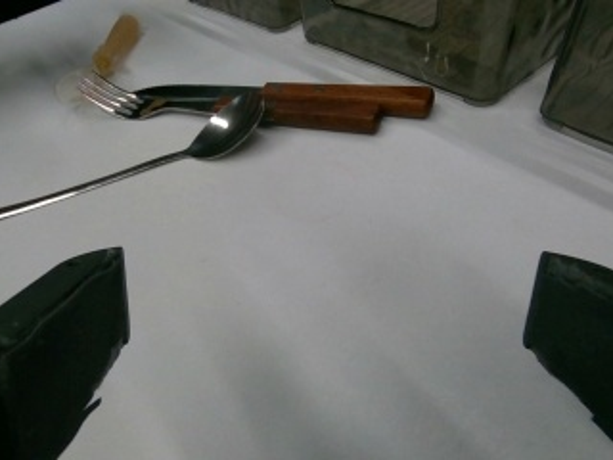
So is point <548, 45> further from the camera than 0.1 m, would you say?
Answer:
yep
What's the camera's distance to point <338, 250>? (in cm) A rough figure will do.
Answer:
17 cm
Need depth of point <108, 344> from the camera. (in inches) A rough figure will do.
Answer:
3 in
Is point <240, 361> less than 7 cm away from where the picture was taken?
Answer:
nope
